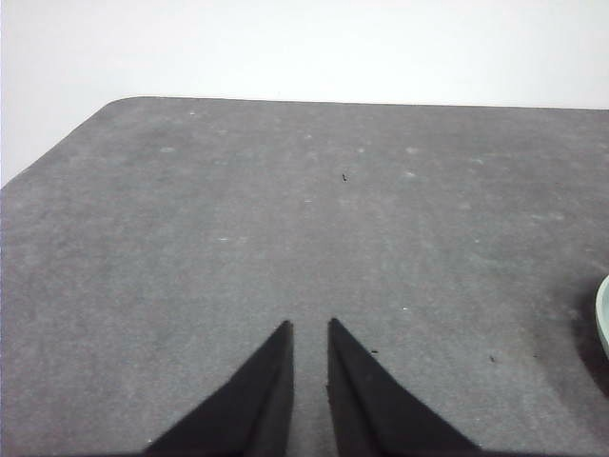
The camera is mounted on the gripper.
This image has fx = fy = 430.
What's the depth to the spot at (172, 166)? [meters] Approximately 0.488 m
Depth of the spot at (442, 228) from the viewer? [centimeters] Approximately 39.7 cm
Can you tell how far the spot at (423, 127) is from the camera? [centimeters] Approximately 62.8 cm
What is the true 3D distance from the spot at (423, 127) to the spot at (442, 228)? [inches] Approximately 10.9 in
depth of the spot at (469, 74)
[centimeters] Approximately 70.3 cm
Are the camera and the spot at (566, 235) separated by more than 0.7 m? No
